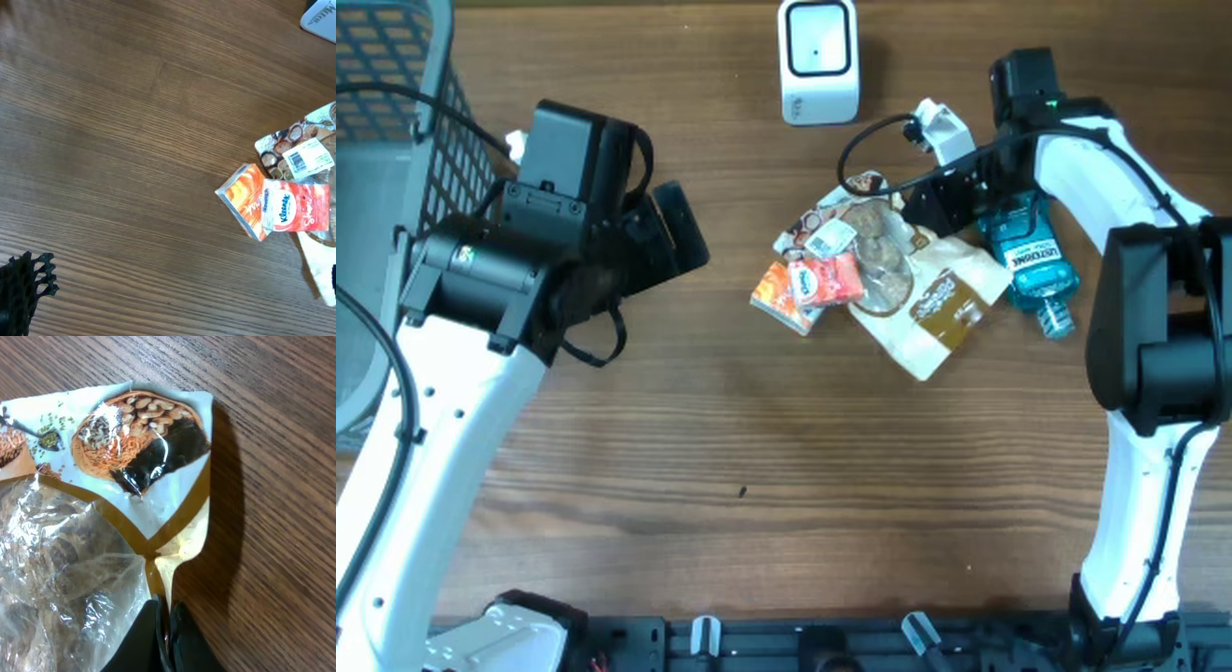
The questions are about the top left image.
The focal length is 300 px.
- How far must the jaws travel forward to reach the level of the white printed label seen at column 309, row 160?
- Around 24.9 centimeters to go.
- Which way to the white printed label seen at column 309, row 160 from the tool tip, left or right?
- The white printed label seen at column 309, row 160? right.
